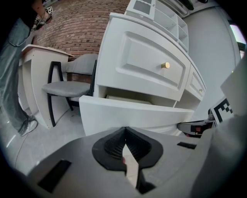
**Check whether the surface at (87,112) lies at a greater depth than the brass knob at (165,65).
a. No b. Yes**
a

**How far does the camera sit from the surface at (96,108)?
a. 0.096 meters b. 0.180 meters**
a

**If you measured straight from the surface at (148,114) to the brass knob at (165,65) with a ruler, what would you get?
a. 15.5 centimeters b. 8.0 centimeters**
a

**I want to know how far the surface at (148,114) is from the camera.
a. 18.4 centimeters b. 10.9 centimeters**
b

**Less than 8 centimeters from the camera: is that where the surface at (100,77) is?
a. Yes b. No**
b

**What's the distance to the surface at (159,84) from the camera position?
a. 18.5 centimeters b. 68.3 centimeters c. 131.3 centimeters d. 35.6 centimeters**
a

